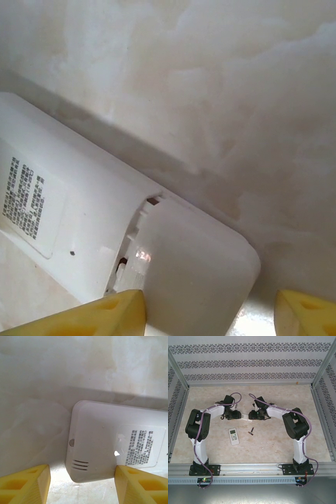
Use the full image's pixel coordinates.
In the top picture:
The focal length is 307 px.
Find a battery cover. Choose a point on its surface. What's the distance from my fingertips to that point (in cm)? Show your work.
Where the fingertips would meet: at (211, 305), depth ≈ 9.3 cm
Battery cover: at (193, 272), depth ≈ 8.7 cm
Ahead = object depth − fingertip depth = 8.7 − 9.3 = -0.6 cm
Right of the fingertips ≈ -0.5 cm
Down from the fingertips ≈ -1.2 cm
Distance = √(ahead² + right² + down²) = √((-0.6)² + (-0.5)² + (-1.2)²) = 1.4 cm
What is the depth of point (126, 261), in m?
0.096
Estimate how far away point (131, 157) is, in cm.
11.2
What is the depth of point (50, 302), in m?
0.141
